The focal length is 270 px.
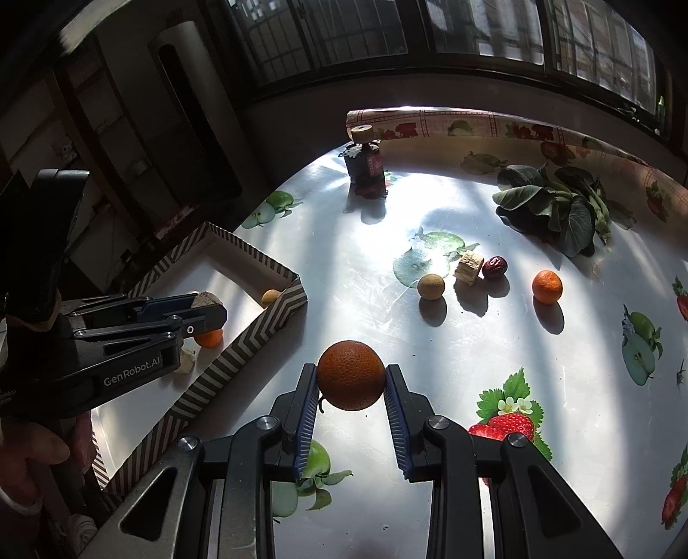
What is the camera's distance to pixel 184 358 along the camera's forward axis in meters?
0.235

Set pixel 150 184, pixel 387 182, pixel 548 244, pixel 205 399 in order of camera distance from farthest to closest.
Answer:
pixel 150 184
pixel 387 182
pixel 548 244
pixel 205 399

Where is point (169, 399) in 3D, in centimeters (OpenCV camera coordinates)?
(-19.1, 10.1, 22.7)

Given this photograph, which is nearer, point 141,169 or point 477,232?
point 477,232

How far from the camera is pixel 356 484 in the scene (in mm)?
160

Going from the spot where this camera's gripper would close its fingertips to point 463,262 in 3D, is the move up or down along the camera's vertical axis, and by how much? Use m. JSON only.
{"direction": "up", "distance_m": 0.075}

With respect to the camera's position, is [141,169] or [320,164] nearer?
[320,164]

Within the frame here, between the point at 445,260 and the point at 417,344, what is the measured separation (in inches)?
4.00

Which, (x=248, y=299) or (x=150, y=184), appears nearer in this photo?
(x=248, y=299)

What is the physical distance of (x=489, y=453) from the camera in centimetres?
6.2

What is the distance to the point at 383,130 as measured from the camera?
0.412 metres

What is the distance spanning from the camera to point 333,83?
1.070 meters

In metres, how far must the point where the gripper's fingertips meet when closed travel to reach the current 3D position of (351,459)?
0.089

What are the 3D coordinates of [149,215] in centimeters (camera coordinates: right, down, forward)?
(-141.0, -64.4, 143.3)

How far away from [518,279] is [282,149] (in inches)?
74.26

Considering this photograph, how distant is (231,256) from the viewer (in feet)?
1.109

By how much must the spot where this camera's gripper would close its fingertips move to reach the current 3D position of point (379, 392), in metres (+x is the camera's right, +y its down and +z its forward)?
(0.013, 0.001, -0.020)

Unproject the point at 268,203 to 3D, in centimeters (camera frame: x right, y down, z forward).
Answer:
(-12.7, -16.5, 39.5)

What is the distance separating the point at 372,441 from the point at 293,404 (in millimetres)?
121

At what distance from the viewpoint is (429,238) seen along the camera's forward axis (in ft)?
0.941

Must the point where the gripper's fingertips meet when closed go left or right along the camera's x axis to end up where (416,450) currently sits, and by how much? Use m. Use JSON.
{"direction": "right", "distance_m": 0.019}

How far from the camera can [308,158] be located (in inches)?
63.65

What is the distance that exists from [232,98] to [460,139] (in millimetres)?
1821

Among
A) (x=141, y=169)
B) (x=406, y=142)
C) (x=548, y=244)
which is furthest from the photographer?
(x=141, y=169)

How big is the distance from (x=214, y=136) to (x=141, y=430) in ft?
5.925

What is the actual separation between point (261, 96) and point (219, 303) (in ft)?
6.037

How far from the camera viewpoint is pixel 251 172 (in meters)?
1.703
